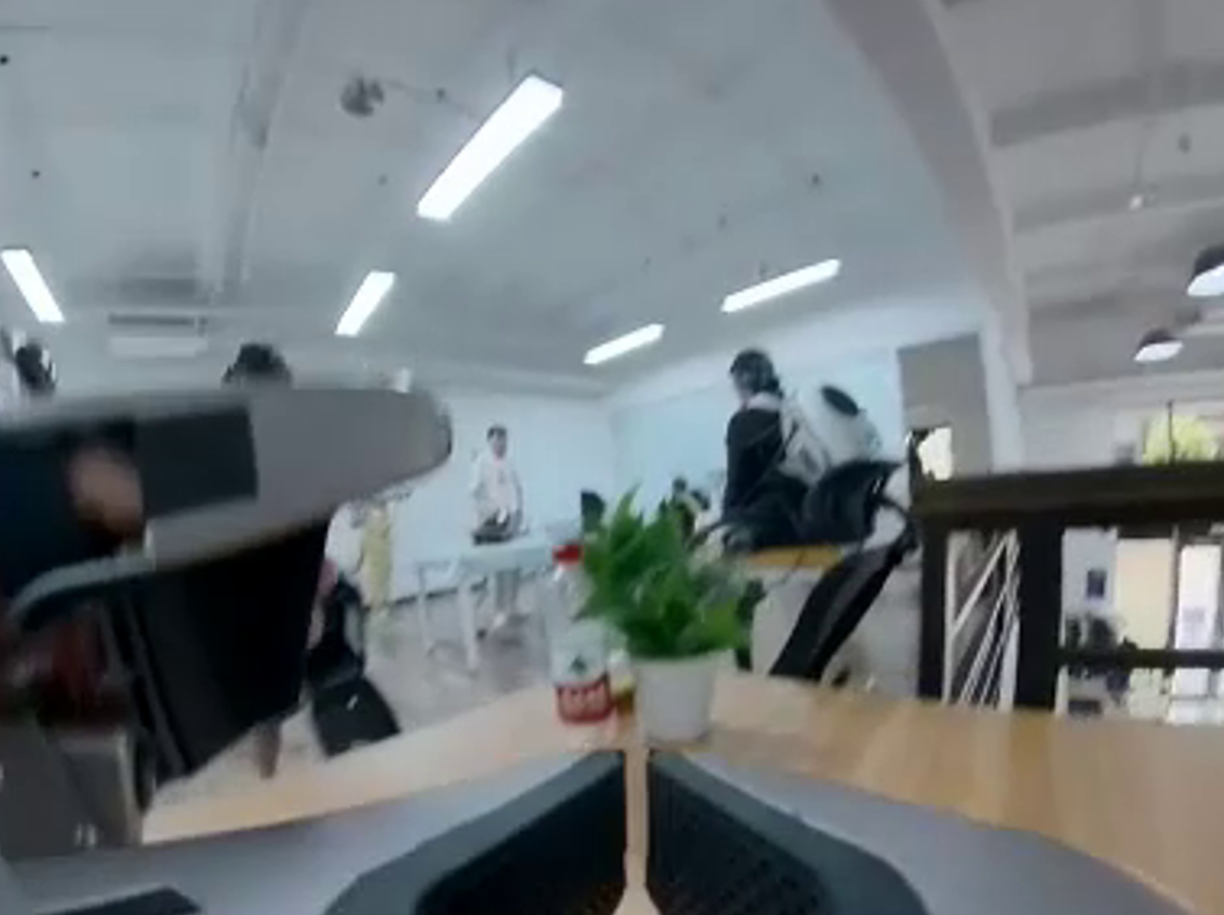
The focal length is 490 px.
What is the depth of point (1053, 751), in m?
0.380
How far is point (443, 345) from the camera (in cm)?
553.9
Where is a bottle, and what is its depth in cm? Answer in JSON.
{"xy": [576, 637], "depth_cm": 50.7}
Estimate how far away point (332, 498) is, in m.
0.106
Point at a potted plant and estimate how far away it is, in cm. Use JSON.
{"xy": [670, 601], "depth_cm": 52.8}
